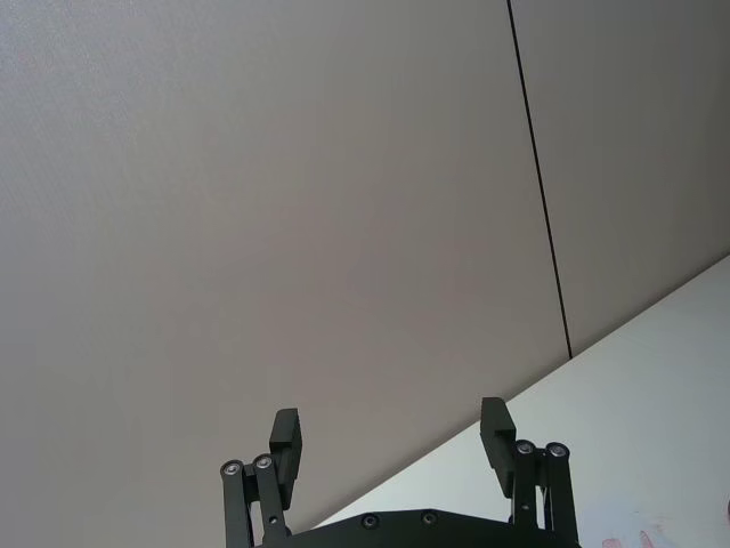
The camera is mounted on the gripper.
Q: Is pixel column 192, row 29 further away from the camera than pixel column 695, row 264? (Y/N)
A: N
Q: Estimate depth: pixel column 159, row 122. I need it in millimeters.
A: 304 millimetres
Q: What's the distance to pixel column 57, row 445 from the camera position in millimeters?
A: 301 millimetres
